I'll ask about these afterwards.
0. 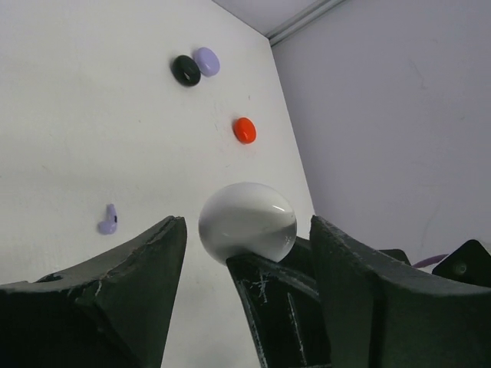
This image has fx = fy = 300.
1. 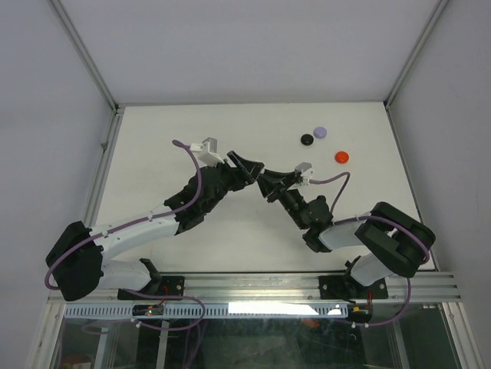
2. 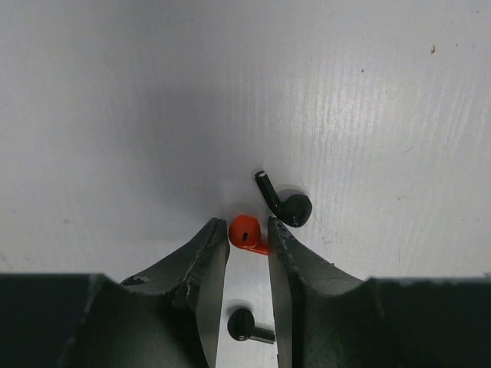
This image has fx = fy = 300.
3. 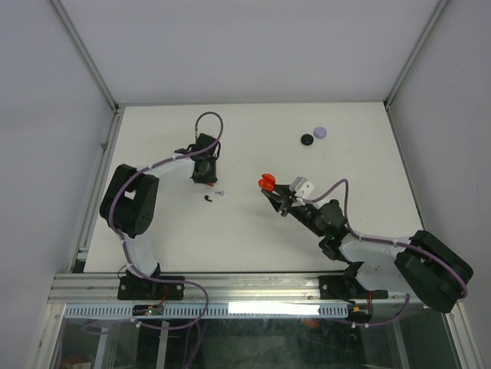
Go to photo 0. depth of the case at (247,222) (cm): 13.7
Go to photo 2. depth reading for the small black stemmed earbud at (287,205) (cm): 14.1
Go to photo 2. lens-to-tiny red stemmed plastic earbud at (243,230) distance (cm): 14.4
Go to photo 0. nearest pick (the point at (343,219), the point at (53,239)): point at (53,239)
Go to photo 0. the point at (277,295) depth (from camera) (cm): 15.2
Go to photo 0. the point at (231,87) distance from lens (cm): 57.0
